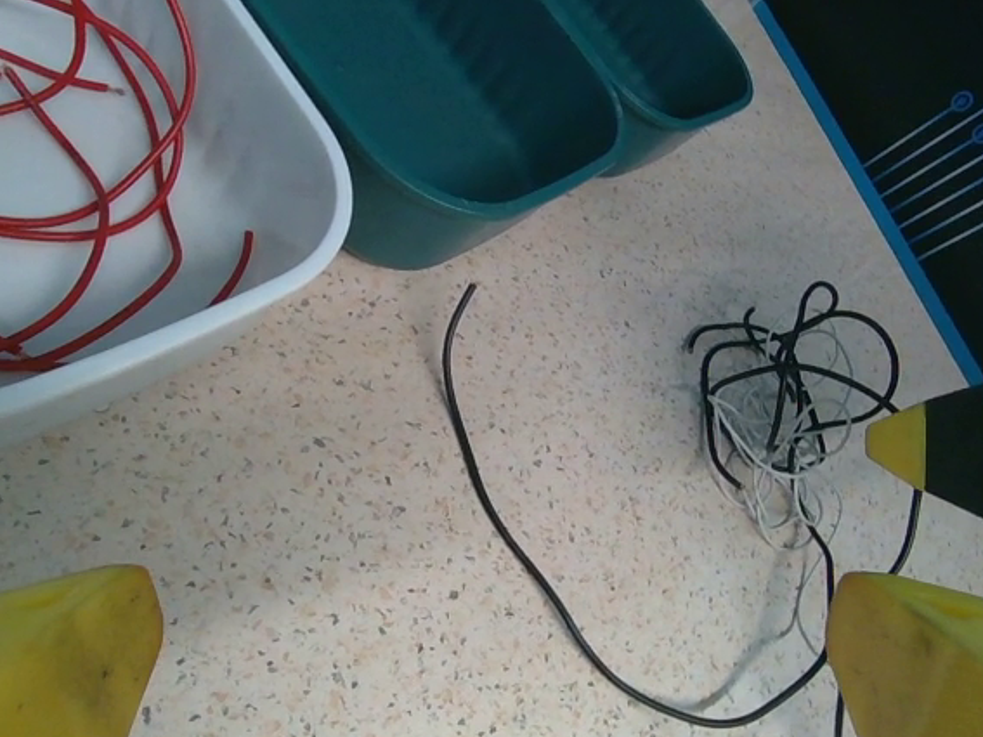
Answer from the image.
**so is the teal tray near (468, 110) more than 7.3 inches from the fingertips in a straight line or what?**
Yes.

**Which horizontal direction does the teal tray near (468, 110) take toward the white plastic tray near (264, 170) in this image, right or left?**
Left.

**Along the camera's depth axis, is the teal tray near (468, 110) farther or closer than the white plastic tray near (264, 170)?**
Farther.

